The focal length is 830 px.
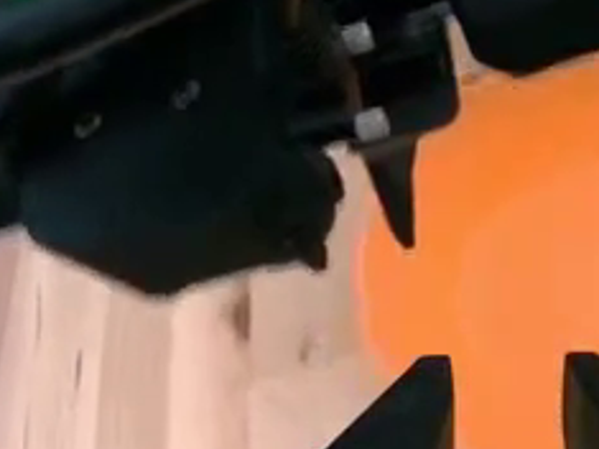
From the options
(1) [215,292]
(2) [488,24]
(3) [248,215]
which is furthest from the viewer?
(1) [215,292]

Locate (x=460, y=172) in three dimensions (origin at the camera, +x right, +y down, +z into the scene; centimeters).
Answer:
(7.2, -2.3, 36.2)

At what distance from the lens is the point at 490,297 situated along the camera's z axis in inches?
14.39

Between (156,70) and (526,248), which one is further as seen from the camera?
(526,248)

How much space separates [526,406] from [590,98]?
5.23 inches

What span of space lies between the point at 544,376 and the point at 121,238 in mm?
247

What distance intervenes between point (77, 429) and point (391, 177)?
0.288 metres

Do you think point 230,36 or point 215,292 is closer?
point 230,36

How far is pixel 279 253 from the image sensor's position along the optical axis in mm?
154

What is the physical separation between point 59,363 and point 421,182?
0.759ft

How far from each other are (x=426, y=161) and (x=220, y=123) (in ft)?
0.746

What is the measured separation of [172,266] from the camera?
0.153 meters

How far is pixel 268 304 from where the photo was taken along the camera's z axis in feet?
1.405

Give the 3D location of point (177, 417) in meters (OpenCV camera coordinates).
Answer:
(-0.060, 0.097, 0.427)

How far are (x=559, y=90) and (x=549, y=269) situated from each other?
0.261ft

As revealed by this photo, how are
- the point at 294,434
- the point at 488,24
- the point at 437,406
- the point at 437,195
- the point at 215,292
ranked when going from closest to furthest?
1. the point at 437,406
2. the point at 488,24
3. the point at 437,195
4. the point at 294,434
5. the point at 215,292

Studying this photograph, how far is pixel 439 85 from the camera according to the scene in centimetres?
19.7

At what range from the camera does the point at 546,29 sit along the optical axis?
0.169m

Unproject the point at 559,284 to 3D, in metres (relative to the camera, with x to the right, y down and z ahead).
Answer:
(0.116, 0.027, 0.355)

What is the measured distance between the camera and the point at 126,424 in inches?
17.23

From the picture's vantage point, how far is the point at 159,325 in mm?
452

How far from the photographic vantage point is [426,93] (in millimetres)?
197
